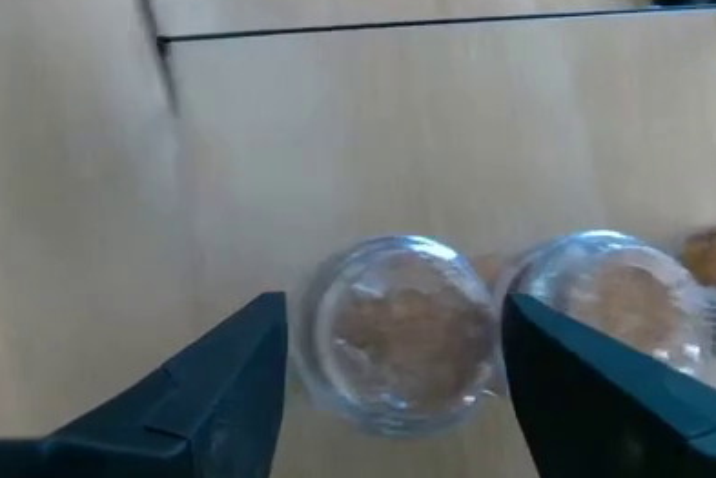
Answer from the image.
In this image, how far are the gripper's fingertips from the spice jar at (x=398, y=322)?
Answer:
approx. 0.6 cm
